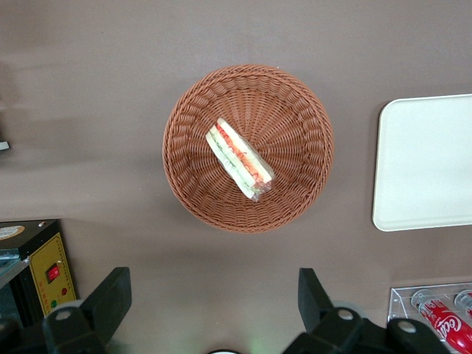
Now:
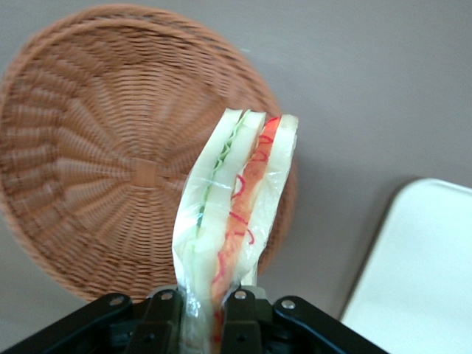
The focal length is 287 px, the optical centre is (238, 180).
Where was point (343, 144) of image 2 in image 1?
[343, 98]
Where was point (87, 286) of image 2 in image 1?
[235, 224]
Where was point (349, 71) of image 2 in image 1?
[334, 60]
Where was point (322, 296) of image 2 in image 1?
[359, 186]
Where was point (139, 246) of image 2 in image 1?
hidden
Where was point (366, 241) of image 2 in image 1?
[372, 146]
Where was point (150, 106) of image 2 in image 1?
[237, 114]
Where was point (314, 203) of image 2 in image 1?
[338, 135]
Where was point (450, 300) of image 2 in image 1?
[426, 161]
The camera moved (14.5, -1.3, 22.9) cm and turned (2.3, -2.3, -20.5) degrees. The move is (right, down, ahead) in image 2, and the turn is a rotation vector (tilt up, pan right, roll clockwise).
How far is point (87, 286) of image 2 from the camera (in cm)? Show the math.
Match in image 1: (235, 224)
Lens distortion: small
With the camera's turn undone = (235, 224) rotated by (-2.3, 2.3, 20.5) degrees = (229, 234)
Shift in x = 229 - 87 = 142 px
Pixels from centre = 229 - 238 = -9 px
Depth = (focal length · move right - pixels from centre · move ahead) / shift = (287 · 14.5 - (-9) · 22.9) / 142 = (4161.5 - (-206.1)) / 142 = 4367.6 / 142 = 30.8 cm
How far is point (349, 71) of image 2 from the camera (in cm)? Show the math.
Match in image 1: (334, 60)
Lens distortion: small
With the camera's turn undone = (334, 60) rotated by (-2.3, 2.3, 20.5) degrees = (380, 114)
Shift in y = 114 - 71 = 43 px
Pixels from centre = 114 - 180 = -66 px
Depth = (focal length · move down - pixels from centre · move ahead) / shift = (287 · (-1.3) - (-66) · 22.9) / 43 = (-373.1 - (-1511.4)) / 43 = 1138.3 / 43 = 26.5 cm
